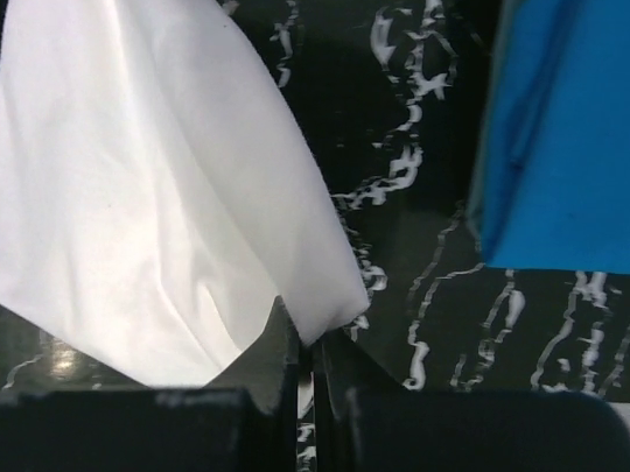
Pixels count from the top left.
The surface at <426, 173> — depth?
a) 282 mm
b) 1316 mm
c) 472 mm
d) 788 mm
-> a
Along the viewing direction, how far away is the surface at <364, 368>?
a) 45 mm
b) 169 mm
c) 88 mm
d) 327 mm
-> c
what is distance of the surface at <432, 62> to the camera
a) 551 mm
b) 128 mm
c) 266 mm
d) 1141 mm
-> c
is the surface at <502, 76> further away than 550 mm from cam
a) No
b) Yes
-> a
